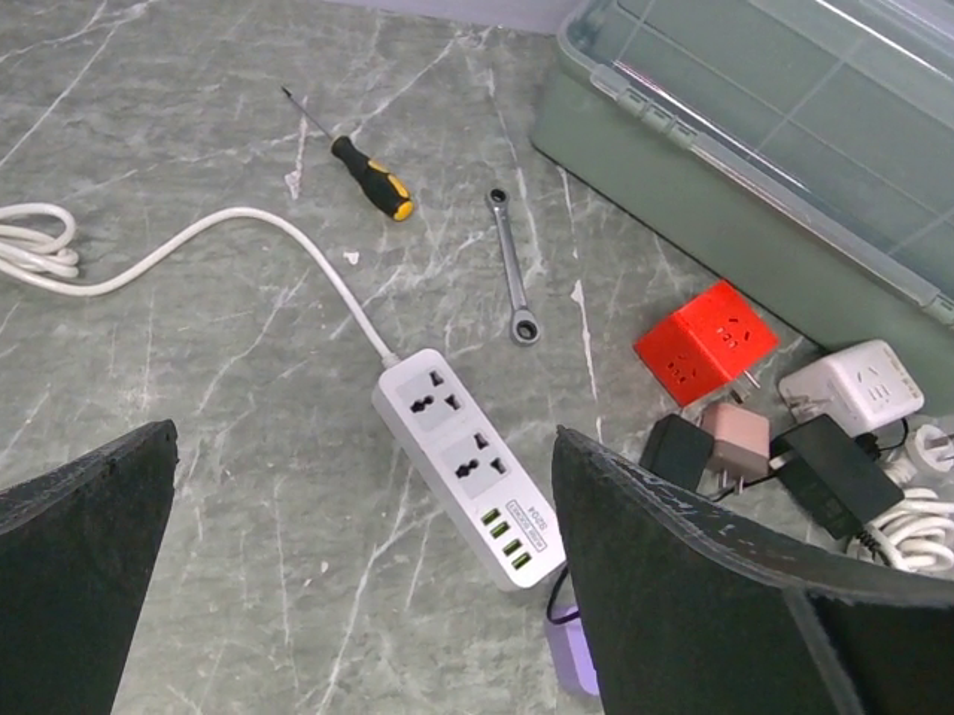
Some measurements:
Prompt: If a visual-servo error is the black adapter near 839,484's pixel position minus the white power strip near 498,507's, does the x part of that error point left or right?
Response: Right.

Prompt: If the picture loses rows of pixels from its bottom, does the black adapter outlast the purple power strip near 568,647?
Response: Yes.

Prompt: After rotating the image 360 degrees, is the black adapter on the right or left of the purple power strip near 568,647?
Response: Right.

